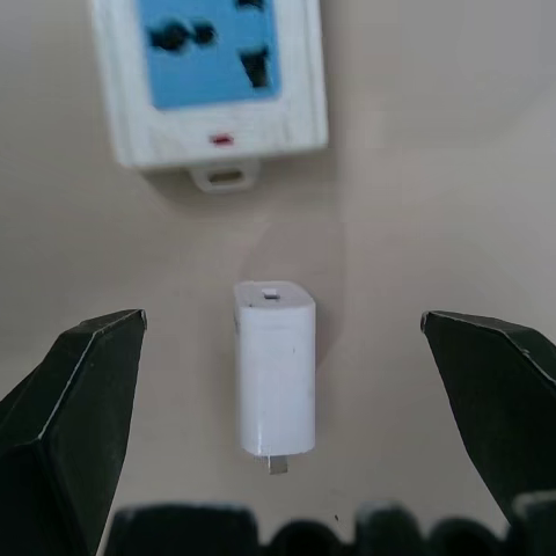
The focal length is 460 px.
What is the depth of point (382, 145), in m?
0.158
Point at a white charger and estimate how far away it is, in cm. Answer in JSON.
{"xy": [276, 368], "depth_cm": 13.3}
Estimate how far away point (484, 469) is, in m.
0.082
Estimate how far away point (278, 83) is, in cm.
11.8
